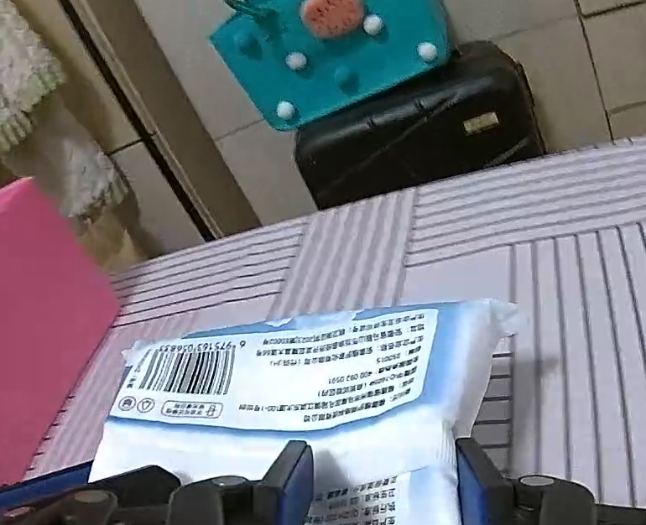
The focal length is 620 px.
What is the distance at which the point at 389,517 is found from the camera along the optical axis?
13.5 cm

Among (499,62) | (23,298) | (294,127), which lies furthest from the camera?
(294,127)

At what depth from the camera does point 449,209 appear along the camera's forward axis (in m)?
0.332

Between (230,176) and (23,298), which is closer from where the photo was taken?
(23,298)

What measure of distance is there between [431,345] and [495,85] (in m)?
0.760

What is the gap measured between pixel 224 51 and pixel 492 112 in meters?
0.400

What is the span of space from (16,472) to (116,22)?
1.166 meters

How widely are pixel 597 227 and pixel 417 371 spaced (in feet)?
0.516

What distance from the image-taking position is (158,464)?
16.9 cm

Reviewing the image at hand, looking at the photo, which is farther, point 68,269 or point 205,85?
point 205,85

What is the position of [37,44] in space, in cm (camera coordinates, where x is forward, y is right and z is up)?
(110.6, -57.4, 44.4)

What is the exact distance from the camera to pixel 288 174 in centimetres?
121.4

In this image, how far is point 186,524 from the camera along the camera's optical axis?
8.4 cm

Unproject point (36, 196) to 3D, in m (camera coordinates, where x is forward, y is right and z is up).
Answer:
(0.360, -0.179, 0.044)

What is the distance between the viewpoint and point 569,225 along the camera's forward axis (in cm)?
27.8

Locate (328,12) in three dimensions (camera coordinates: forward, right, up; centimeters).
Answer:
(81.6, 0.3, 34.6)

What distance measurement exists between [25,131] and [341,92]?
2.209 feet

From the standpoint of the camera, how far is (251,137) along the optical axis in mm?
1175

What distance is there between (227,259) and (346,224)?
3.27 inches

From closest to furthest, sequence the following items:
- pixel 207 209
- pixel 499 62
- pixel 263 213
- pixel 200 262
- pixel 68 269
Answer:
pixel 68 269
pixel 200 262
pixel 499 62
pixel 263 213
pixel 207 209

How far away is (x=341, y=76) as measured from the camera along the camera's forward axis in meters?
0.900

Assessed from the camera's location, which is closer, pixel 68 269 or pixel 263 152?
pixel 68 269

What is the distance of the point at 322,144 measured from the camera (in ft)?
3.007
